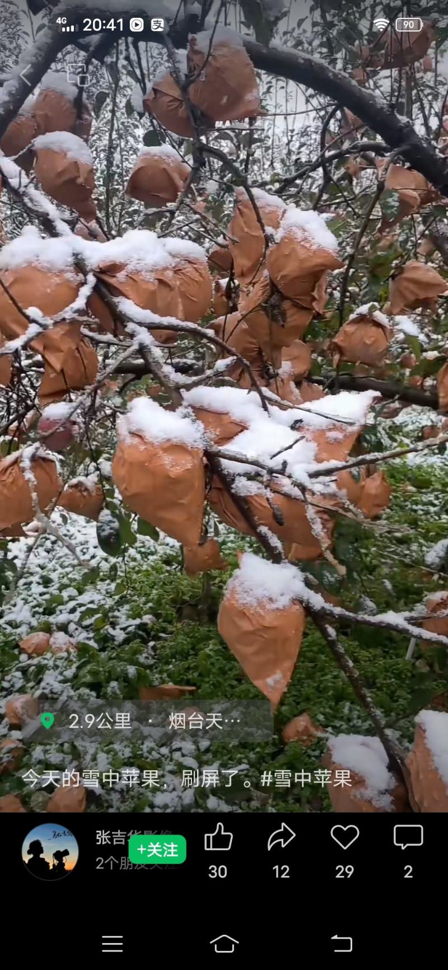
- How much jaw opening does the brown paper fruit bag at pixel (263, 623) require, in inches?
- 3.6 inches
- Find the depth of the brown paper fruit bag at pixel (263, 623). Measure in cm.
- 72.5 centimeters
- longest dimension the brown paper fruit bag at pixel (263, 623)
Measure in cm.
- 16.0 centimeters
